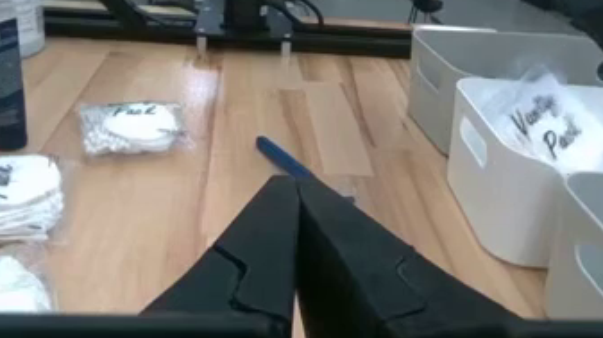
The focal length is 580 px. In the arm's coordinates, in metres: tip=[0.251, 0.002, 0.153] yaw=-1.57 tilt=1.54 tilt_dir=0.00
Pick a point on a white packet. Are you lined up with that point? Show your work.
White packet: pixel (552, 127)
Spot straight below the gripper: below the picture
Gap right in the picture ≈ 0.223 m
Gap up in the picture ≈ 0.294 m
Picture right, in the arm's axes = (cos(yaw), sin(yaw)) = (cos(-1.57), sin(-1.57)) = (0.001, -1.000)
Picture up, in the arm's axes = (-sin(yaw), cos(yaw)) = (1.000, 0.001)
Move = gap right × picture right + gap up × picture up = 0.223 × (0.001, -1.000) + 0.294 × (1.000, 0.001) = (0.294, -0.223) m
Target = tip + move = (0.251, 0.002) + (0.294, -0.223) = (0.545, -0.221) m
Distance to move = √(0.294² + (-0.223)²) = 0.369 m
Lined up (within 0.02 m)? 0.369 ≥ 0.02, so no
